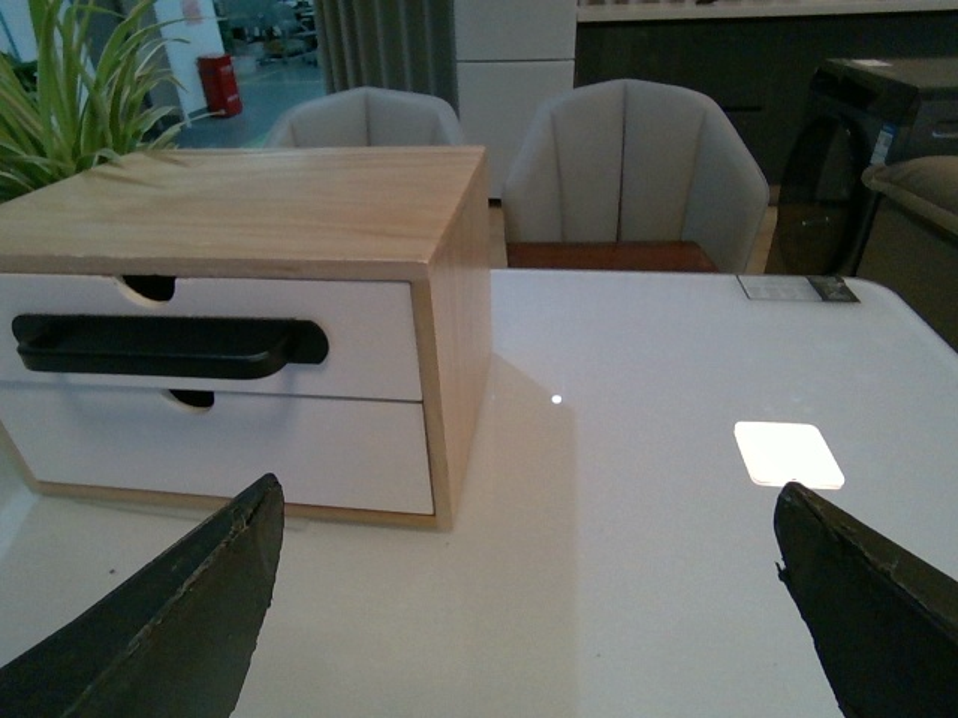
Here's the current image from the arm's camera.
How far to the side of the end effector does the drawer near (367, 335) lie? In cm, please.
7.3 cm to the left, roughly.
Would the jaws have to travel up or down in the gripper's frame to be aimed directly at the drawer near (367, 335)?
Move the gripper down.
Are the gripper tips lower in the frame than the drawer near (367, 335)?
Yes.
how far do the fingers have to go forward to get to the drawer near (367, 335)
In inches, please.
Looks like 9.1 in.
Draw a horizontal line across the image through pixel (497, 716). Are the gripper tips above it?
Yes.
